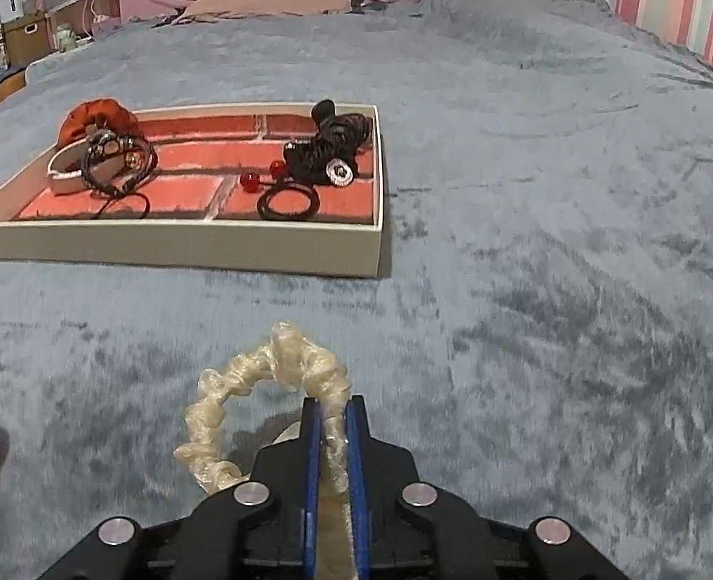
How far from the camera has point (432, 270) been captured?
0.26 metres

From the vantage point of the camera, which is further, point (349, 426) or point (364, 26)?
point (364, 26)

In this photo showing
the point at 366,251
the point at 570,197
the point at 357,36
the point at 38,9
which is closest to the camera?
the point at 366,251

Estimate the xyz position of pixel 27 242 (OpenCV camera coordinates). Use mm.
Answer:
(-232, -37, 241)

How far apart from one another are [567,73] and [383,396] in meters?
0.64

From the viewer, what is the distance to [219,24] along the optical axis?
116.5 centimetres

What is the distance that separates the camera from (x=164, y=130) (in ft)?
1.40

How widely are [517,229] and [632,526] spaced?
21.3 cm

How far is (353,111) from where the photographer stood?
416mm

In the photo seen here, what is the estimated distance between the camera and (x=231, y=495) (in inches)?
2.96

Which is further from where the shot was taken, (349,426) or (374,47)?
(374,47)

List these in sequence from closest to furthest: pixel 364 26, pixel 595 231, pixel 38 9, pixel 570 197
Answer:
1. pixel 595 231
2. pixel 570 197
3. pixel 364 26
4. pixel 38 9

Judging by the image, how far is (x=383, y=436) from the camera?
17.9 cm

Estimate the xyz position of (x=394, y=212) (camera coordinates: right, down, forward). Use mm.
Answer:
(28, -57, 315)

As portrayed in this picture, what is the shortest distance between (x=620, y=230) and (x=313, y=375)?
29.2 centimetres

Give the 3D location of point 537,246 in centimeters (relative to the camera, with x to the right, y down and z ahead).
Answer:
(12.5, -3.0, 28.1)

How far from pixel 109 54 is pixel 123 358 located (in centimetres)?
111.2

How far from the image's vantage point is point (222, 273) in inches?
10.00

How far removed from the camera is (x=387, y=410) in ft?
0.62

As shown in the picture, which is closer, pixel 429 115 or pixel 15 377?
pixel 15 377

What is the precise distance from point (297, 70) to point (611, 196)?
518mm

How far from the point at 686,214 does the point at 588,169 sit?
4.40 inches

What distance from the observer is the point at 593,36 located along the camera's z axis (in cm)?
58.4
